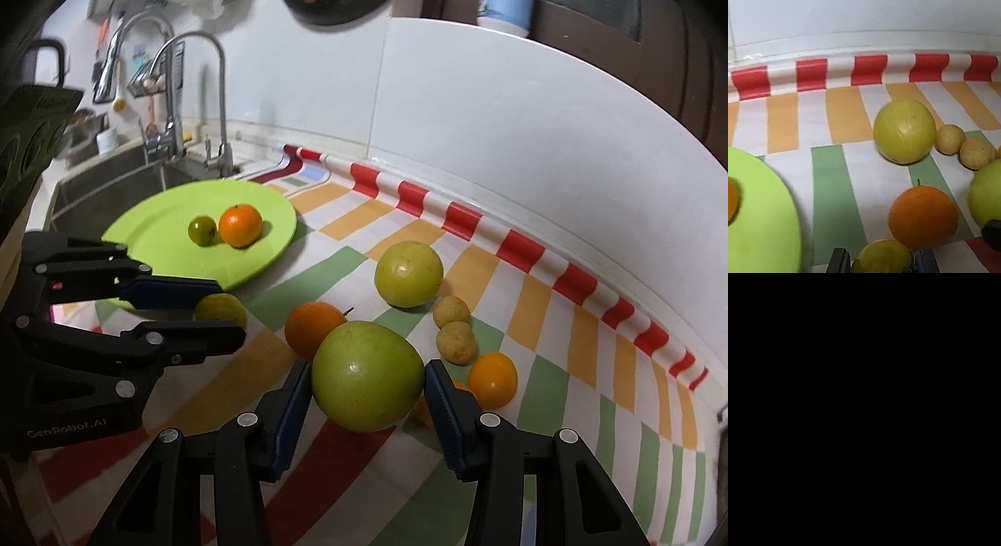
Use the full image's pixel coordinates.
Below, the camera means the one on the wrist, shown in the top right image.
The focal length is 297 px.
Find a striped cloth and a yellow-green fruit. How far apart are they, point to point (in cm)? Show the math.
Striped cloth: at (837, 124), depth ≈ 27.6 cm
Yellow-green fruit: at (905, 131), depth ≈ 21.3 cm
Difference in the image plane ≈ 6.2 cm
Depth difference = 27.6 − 21.3 = 6.3 cm
Distance = √(difference in the image plane² + depth difference²) = √(6.2² + 6.3²) = 8.8 cm
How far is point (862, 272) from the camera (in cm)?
11.1
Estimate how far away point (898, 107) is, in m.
0.22
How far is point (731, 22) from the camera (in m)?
0.26
